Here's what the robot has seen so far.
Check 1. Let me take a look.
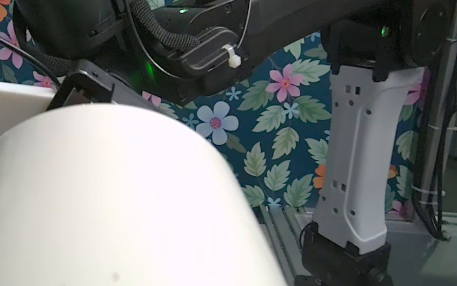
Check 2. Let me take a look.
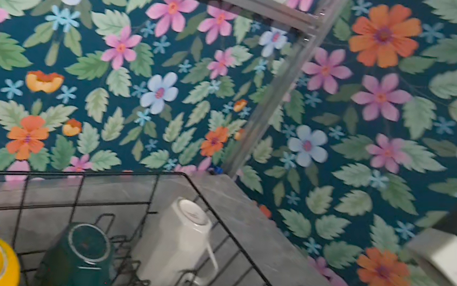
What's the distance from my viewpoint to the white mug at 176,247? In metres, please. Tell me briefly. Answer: From where the picture was taken, the white mug at 176,247 is about 0.500 m away.
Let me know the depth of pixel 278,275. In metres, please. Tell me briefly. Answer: Measured from the camera, pixel 278,275 is 0.782 m away.
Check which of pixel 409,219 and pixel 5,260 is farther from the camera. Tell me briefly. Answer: In this photo, of pixel 409,219 and pixel 5,260, the more distant one is pixel 409,219.
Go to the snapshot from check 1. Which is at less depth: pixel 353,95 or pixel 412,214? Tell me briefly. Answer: Of pixel 353,95 and pixel 412,214, the lower depth value goes to pixel 353,95.
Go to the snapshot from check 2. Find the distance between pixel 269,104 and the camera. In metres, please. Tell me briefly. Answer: The camera sees pixel 269,104 at a depth of 0.975 m.
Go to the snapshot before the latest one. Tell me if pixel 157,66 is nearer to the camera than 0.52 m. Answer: yes
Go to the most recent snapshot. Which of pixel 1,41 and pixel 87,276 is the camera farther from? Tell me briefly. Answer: Depth comparison of pixel 1,41 and pixel 87,276: the farther is pixel 1,41.
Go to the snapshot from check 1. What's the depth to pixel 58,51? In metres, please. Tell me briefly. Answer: The z-distance from the camera to pixel 58,51 is 0.215 m.
